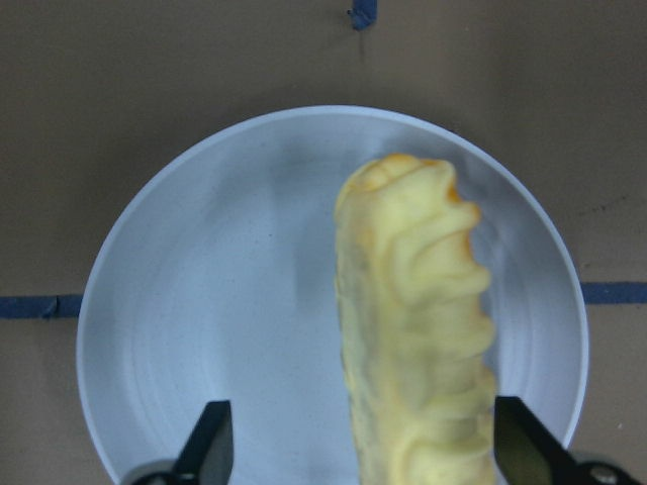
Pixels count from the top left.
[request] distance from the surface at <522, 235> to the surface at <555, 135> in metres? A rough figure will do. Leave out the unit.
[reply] 0.05
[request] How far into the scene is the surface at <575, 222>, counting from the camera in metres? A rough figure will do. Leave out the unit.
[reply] 0.21
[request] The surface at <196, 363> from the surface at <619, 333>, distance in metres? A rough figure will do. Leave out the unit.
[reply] 0.19
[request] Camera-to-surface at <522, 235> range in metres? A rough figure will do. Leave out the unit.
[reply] 0.19
